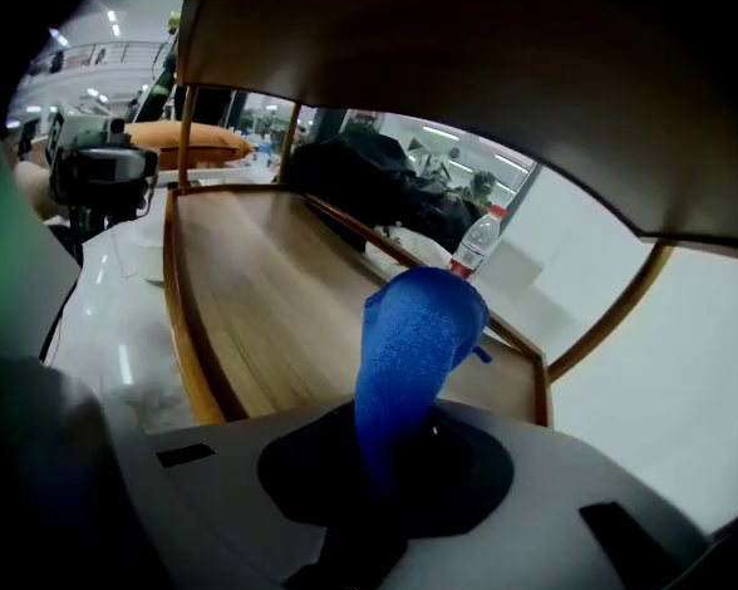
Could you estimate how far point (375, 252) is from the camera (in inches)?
16.15

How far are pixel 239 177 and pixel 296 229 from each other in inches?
19.83

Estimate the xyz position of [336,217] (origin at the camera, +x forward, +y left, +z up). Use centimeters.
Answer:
(37.4, 6.6, 15.7)

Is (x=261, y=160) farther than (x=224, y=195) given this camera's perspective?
Yes

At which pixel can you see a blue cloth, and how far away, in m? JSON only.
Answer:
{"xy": [413, 349], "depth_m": 0.067}

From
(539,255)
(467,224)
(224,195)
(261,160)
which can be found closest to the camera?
(539,255)

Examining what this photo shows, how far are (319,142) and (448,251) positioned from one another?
0.447m

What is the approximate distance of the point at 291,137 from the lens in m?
0.371

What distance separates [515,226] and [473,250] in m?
0.097

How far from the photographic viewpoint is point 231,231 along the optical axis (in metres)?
0.238

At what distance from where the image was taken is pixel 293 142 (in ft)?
1.257

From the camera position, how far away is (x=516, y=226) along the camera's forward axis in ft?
0.842

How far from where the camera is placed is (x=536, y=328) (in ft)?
0.895

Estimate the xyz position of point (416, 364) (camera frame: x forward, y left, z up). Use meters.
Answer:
(0.066, -0.017, -0.026)

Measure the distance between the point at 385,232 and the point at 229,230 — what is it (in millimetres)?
312

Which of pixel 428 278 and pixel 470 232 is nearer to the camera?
pixel 428 278

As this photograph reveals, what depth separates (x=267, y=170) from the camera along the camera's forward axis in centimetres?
94.0

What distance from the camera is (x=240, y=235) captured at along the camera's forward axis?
9.35 inches
